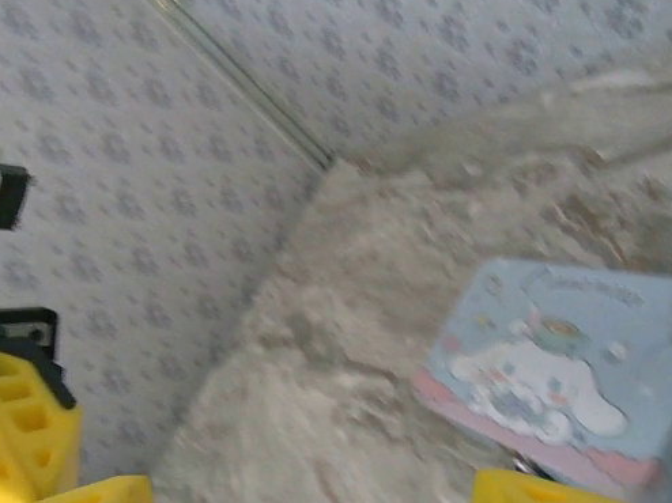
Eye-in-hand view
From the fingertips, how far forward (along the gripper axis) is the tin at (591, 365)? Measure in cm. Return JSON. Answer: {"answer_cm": 19.3}
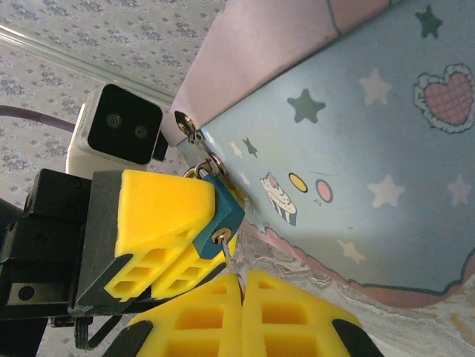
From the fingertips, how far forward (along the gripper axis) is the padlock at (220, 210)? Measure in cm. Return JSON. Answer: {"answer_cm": 2.3}
